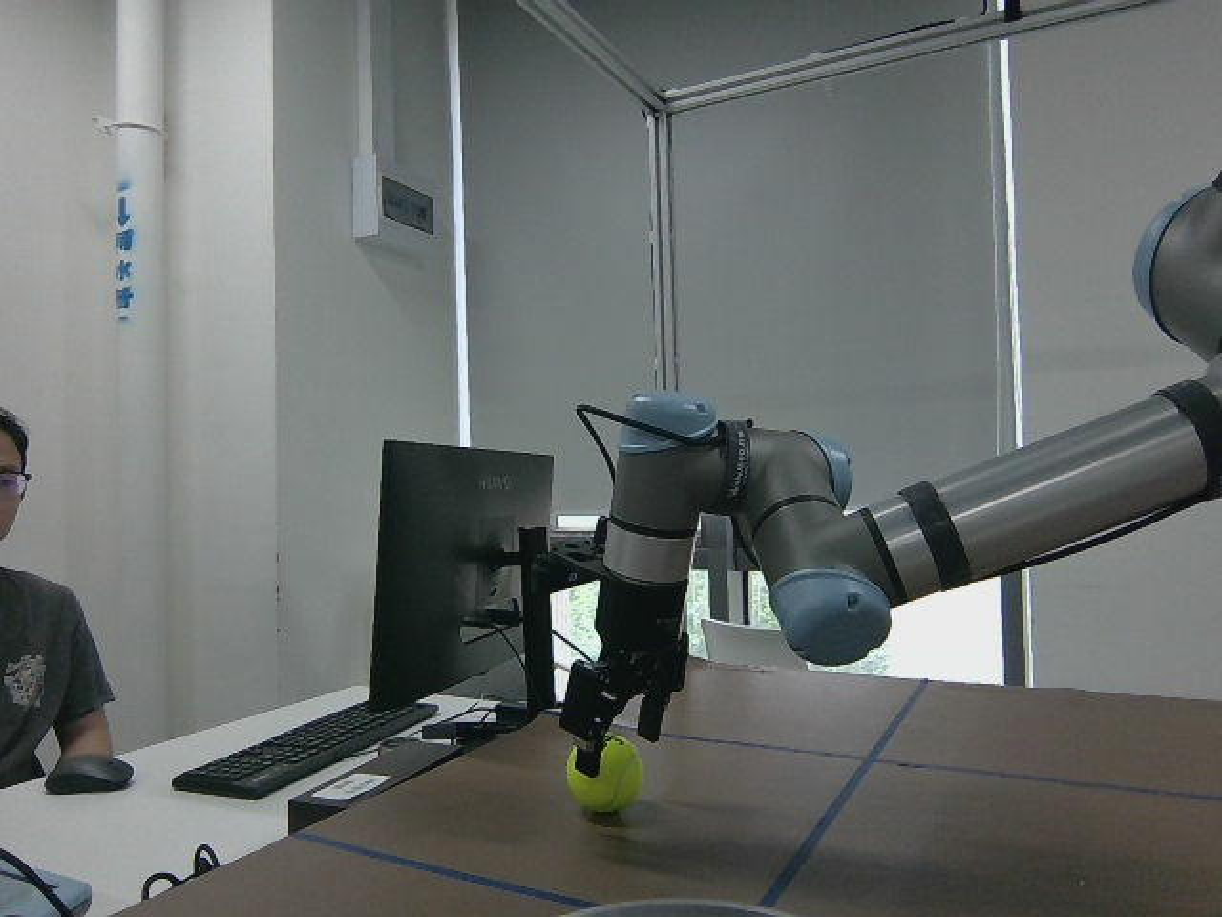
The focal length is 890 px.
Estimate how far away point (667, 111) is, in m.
1.476
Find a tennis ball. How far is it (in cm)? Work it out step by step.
Location: (604, 793)
Edges: (569, 789), (641, 764)
Size in pixels = √((641 − 569)² + (789 − 764)²) = 76 px
Actual size ≈ 6.7 cm
Depth = focal length × actual size ÷ size in pixels = 890 × 6.7 ÷ 76 = 78.5 cm
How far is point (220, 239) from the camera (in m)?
2.421
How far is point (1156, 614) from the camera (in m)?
2.228
